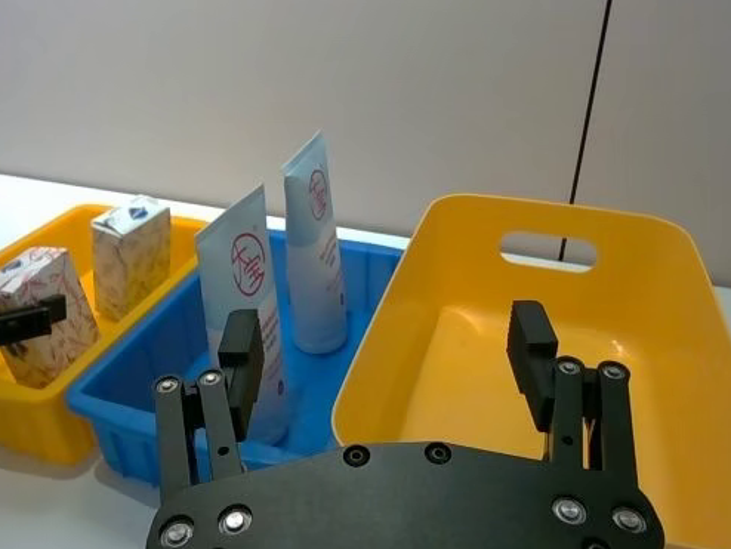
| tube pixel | 315,265 |
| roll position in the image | No roll in view. |
